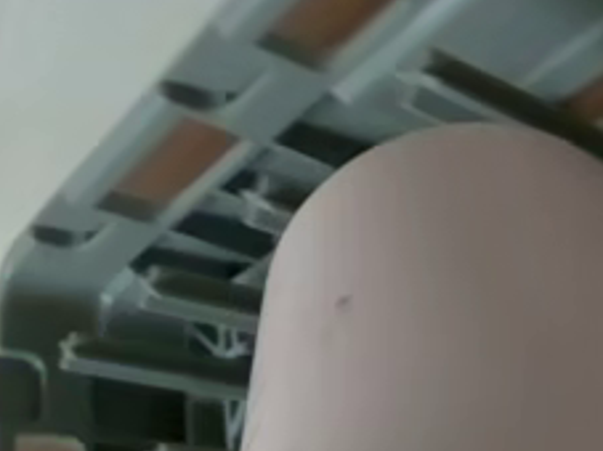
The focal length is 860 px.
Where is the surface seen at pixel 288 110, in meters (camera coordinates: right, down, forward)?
(-0.005, -0.034, 0.259)

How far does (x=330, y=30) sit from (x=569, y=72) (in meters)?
0.07

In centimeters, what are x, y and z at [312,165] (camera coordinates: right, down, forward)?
(0.3, -1.9, 28.8)

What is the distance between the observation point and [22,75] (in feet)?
1.45

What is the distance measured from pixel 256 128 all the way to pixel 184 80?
0.03 m

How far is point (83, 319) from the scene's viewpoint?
338 mm

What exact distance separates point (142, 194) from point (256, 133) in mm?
52

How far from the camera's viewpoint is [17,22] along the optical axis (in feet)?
1.35

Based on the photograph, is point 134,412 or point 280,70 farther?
point 134,412

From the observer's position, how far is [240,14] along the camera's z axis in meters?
0.23

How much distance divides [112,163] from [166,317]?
96mm

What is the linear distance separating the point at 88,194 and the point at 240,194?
52mm

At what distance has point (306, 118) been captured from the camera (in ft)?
0.87

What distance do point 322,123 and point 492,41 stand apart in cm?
5.8

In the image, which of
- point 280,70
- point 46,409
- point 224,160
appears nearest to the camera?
point 280,70

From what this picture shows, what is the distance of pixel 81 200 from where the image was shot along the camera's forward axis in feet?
0.96

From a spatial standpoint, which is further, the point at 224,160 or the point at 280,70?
the point at 224,160

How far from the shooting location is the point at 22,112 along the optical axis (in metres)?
0.47

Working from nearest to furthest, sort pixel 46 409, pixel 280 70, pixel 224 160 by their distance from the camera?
pixel 280 70 → pixel 224 160 → pixel 46 409

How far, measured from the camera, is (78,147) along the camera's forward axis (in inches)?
19.72

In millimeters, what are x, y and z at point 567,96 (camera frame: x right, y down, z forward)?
(75, -36, 257)

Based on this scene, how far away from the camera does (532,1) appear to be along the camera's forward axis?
0.23m
